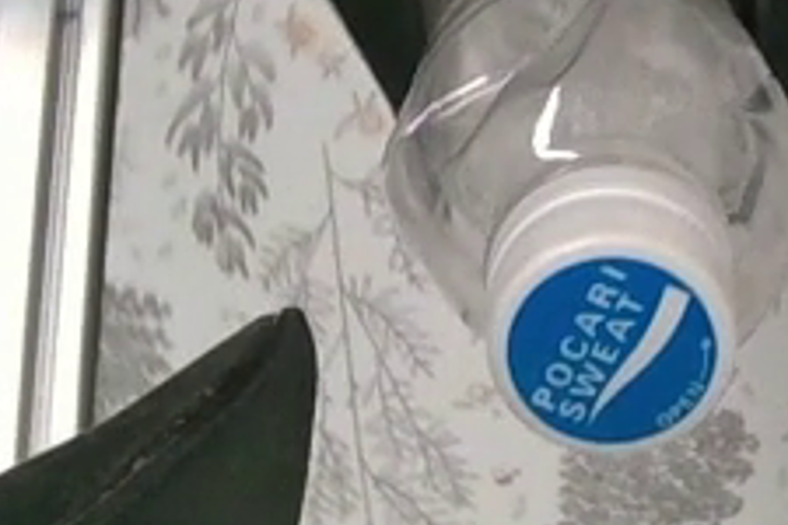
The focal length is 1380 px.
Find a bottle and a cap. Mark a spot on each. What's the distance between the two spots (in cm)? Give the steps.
Bottle: at (600, 183), depth ≈ 16.6 cm
Cap: at (607, 264), depth ≈ 15.6 cm
Gap across the image ≈ 0.9 cm
Depth gap = 16.6 - 15.6 = 1.0 cm
Straight-line distance = sqrt(gap across the image^2 + depth gap^2) = sqrt(0.9^2 + 1.0^2) = 1.3 cm
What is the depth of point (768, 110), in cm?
22.0
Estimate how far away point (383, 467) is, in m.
0.470
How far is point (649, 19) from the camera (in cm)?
20.3
